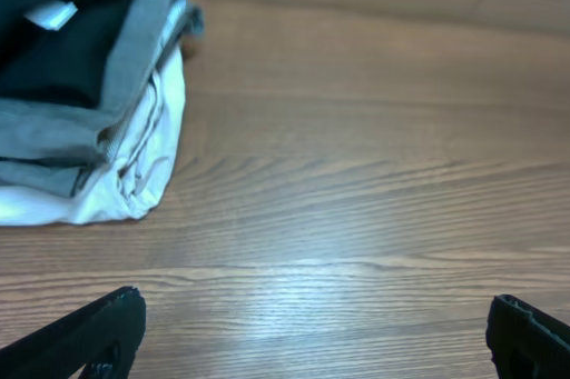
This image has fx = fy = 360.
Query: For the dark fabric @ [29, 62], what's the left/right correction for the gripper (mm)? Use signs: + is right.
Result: -222
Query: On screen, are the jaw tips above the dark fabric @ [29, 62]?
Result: no
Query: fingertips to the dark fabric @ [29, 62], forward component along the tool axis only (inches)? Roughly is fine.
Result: 8
